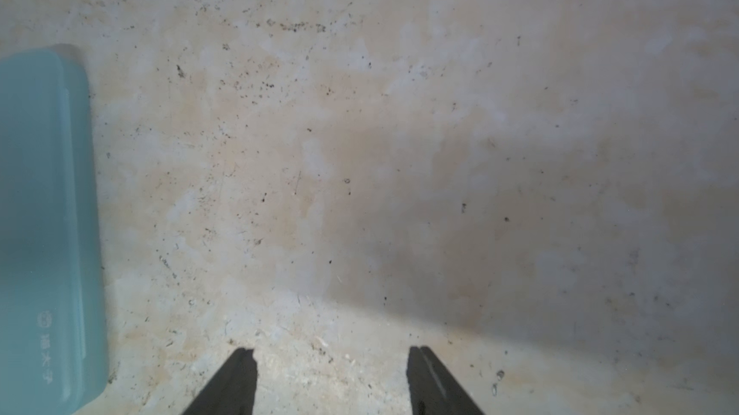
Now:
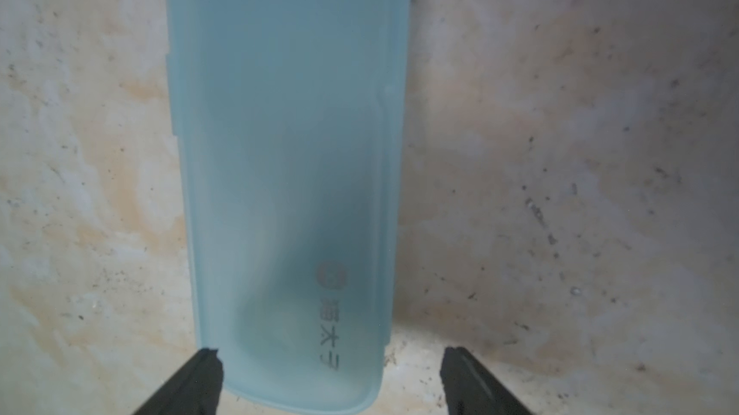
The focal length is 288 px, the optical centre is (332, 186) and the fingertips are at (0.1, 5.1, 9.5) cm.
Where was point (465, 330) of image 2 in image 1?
[147, 342]
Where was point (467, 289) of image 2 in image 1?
[143, 315]
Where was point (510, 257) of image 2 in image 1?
[159, 290]
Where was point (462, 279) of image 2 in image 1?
[140, 310]
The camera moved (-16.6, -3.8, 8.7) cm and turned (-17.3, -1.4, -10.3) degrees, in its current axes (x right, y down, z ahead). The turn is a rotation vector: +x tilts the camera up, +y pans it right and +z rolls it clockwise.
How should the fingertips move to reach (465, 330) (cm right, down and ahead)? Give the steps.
In image 1: (147, 342)
Lens distortion: small
Corrected for the turn = (147, 342) rotated by (17.3, 1.4, 10.3) degrees = (158, 212)
Shift in x = 158 - 465 = -307 px
Pixels from centre = 158 - 332 = -174 px
Depth = (focal length * move right - pixels from centre * move ahead) / shift = (288 * (-16.6) - (-174) * 8.7) / (-307) = (-4780.8 - (-1513.8)) / (-307) = -3267 / (-307) = 10.6 cm
Right of the camera ≈ 5.0 cm
Down from the camera ≈ 5.0 cm
From the fingertips = (right, down, depth) - fingertips = (5.0, 5.0, 10.6) - (0.1, 5.1, 9.5) = (4.9, -0.1, 1.1) cm
Between the fingers? maybe
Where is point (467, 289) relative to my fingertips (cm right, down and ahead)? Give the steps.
In image 1: (143, 315)
Lens distortion: small
Corrected for the turn = (143, 315) rotated by (17.3, 1.4, 10.3) degrees = (154, 188)
Shift in x = 154 - 467 = -313 px
Pixels from centre = 154 - 332 = -178 px
Depth = (focal length * move right - pixels from centre * move ahead) / shift = (288 * (-16.6) - (-178) * 8.7) / (-313) = (-4780.8 - (-1548.6)) / (-313) = -3232.2 / (-313) = 10.3 cm
Right of the camera ≈ 4.8 cm
Down from the camera ≈ 3.4 cm
From the fingertips = (right, down, depth) - fingertips = (4.8, 3.4, 10.3) - (0.1, 5.1, 9.5) = (4.7, -1.7, 0.8) cm
Between the fingers? maybe
